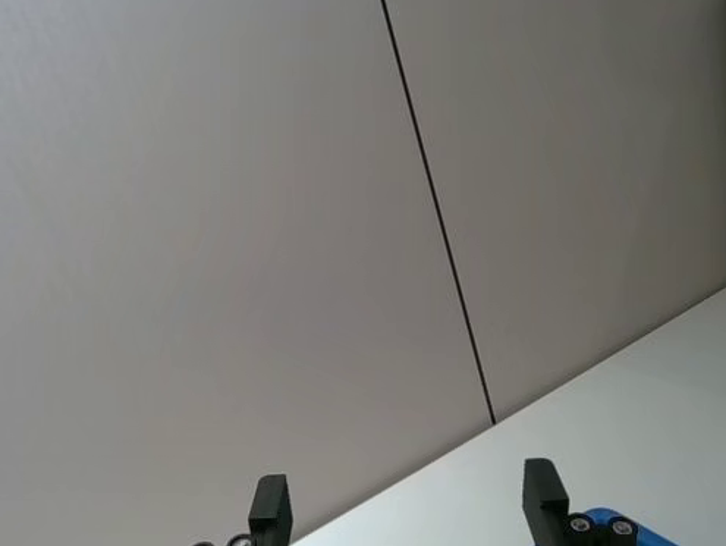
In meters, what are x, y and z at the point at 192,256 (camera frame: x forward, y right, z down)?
(0.458, -0.133, -0.013)

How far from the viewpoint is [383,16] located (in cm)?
49.9

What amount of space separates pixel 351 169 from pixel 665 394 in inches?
14.81

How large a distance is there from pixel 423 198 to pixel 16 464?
390 mm

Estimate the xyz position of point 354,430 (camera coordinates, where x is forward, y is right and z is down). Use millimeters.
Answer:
(534, -8, 147)

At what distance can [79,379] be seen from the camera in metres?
0.43

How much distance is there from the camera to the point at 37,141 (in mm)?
406

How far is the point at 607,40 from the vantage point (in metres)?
0.60

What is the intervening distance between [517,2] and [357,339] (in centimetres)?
35.3

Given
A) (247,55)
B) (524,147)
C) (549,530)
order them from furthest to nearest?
(524,147) → (247,55) → (549,530)

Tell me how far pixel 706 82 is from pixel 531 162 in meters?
0.27

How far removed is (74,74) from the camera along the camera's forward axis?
1.347ft

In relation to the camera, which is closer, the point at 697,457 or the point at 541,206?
the point at 697,457

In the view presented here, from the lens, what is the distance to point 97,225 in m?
0.43

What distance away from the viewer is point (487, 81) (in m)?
0.55

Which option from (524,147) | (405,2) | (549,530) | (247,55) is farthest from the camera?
(524,147)

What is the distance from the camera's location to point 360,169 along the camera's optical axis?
507 millimetres

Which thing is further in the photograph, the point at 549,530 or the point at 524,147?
the point at 524,147

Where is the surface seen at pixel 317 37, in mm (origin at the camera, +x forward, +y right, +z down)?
(478, -37, -192)

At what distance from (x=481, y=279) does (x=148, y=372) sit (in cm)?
31.8

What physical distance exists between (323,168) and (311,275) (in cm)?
9.1

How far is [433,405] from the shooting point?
0.57 m

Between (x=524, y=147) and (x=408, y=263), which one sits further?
(x=524, y=147)
